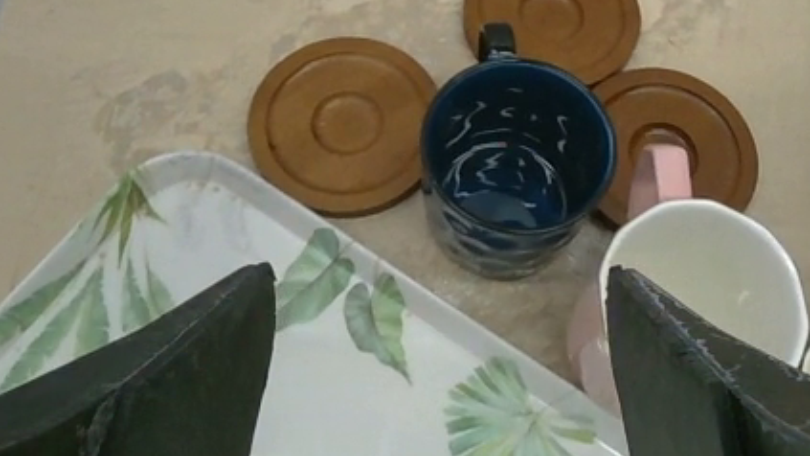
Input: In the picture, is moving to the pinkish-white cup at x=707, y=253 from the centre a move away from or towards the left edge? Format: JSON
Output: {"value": "away from"}
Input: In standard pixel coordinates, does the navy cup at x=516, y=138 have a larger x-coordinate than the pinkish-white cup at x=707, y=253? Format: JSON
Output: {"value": "no"}
